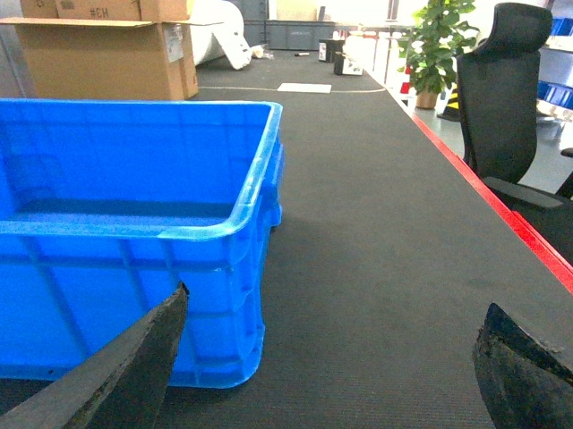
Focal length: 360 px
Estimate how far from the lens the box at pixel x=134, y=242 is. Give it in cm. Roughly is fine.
about 23 centimetres
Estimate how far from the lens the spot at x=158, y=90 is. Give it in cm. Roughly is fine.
about 111 centimetres
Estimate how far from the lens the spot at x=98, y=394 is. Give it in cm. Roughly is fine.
about 7 centimetres
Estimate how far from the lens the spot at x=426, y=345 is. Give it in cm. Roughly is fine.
about 36 centimetres
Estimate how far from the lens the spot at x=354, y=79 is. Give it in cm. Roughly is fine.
about 167 centimetres
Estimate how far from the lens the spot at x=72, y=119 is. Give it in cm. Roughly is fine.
about 51 centimetres
